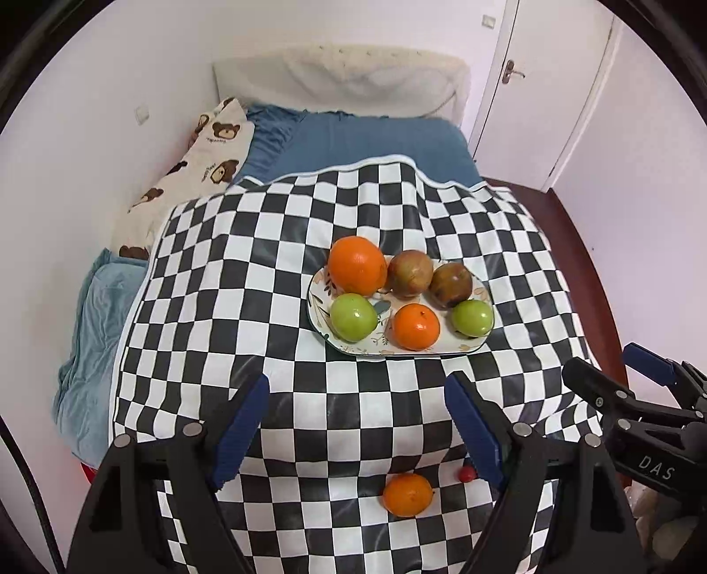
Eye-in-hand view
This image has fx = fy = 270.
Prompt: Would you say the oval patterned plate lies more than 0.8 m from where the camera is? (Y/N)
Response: N

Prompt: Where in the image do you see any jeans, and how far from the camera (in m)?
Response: No jeans in view, so I can't say.

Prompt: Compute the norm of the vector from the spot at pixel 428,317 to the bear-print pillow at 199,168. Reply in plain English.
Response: A string stretched from the spot at pixel 428,317 to the bear-print pillow at 199,168 would measure 1.193 m.

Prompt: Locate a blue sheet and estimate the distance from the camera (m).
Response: 375,141, 1.170 m

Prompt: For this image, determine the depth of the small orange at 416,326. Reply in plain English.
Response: From where the picture was taken, the small orange at 416,326 is about 0.321 m away.

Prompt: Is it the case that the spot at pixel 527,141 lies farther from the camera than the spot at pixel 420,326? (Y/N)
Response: Y

